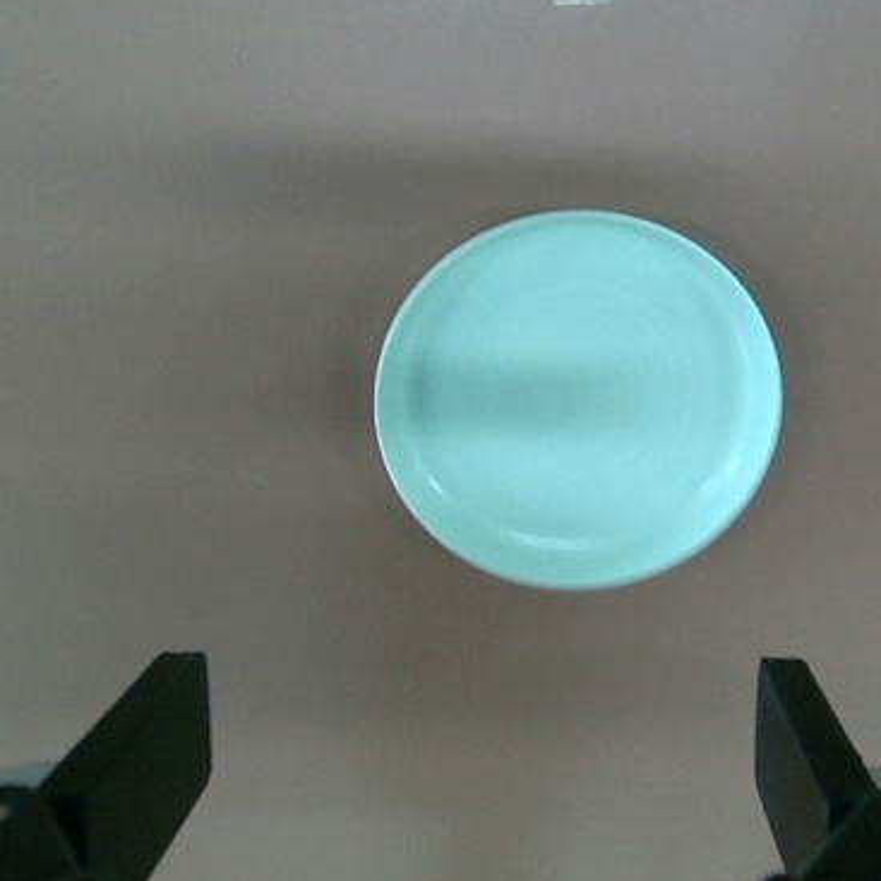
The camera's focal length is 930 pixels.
Query: Would the gripper have to move left or right to meet the green plate at (x=579, y=397)? Answer in a sentence.
Result: The answer is right.
Query: Along the gripper's axis, how far is the green plate at (x=579, y=397) ahead of the jaws? (in centimetres) A rough figure will do. Tell me briefly.
Result: Around 27 centimetres to go.
